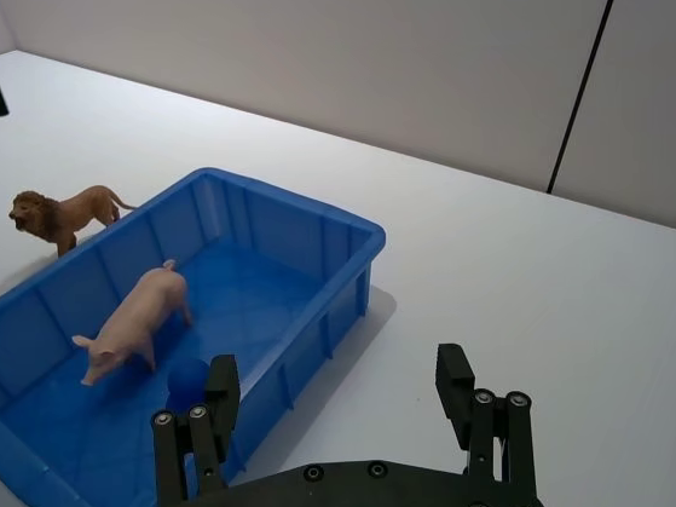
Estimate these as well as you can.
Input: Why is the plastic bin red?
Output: The bin is actually blue, not red.
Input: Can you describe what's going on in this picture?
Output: A blue plastic bin sits on a white surface with a toy pig and a round blue object inside it. A brown toy lion stands just outside the bin, and a black two-fingered gripper reaches in from the bottom of the view. Behind everything is a plain, pale wall or panel with a dark line running down it.
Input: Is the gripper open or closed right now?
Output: The gripper is open, with its two fingers spread wide apart.
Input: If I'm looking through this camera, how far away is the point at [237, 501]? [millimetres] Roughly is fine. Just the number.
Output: 107
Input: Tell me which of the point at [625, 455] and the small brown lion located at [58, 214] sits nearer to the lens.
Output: point at [625, 455]
